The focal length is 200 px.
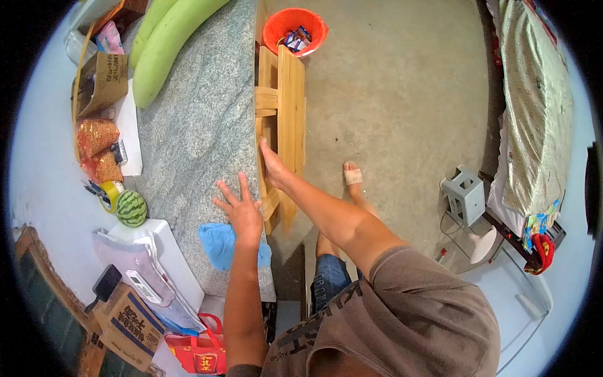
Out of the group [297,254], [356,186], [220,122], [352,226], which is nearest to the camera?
[352,226]

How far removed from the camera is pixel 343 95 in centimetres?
92.1

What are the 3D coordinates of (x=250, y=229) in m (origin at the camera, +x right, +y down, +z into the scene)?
(-0.120, 0.085, 0.403)

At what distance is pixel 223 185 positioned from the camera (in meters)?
0.454

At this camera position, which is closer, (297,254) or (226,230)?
(226,230)

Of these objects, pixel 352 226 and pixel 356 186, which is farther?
pixel 356 186

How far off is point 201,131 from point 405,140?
1066 millimetres

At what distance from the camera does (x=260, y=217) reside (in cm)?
44.1

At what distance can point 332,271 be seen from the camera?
0.715 m

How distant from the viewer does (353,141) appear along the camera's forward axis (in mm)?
1031

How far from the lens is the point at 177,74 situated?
0.334 m

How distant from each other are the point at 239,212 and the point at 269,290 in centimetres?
39.8

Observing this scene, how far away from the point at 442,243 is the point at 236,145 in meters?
1.828

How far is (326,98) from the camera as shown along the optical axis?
3.071 ft

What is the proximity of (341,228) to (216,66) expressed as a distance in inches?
17.49

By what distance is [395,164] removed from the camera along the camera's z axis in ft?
3.640

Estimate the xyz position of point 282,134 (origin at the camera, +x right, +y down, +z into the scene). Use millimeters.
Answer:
(-74, -176, 595)

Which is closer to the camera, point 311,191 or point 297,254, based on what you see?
point 311,191

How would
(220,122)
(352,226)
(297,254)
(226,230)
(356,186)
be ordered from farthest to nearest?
(297,254)
(356,186)
(226,230)
(220,122)
(352,226)

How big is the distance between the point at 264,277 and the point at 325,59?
1.062 m

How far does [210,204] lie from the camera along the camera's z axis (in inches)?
19.25

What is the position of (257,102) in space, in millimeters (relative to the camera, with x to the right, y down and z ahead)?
(-117, -212, 425)

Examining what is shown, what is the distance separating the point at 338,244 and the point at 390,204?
999 millimetres
